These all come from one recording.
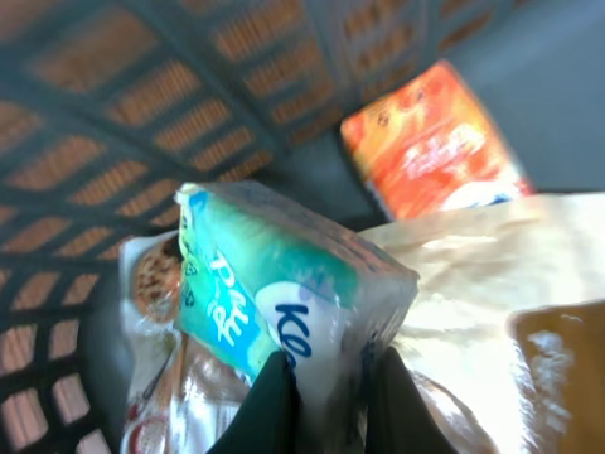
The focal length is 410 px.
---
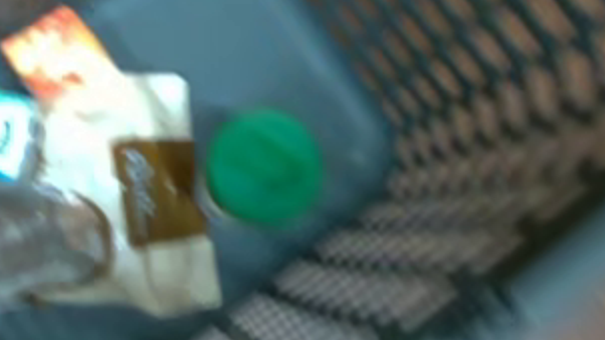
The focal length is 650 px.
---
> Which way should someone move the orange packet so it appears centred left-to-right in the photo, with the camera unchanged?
right
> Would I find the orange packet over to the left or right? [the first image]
right
